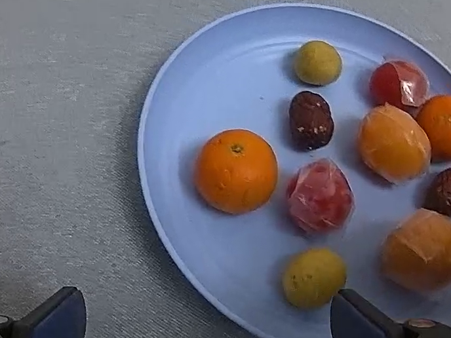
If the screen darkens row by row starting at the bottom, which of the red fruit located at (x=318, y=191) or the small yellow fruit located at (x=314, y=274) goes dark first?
The small yellow fruit.

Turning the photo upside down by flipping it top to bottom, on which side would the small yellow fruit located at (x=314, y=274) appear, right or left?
Right.

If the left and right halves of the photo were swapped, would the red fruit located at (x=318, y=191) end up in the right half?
No.

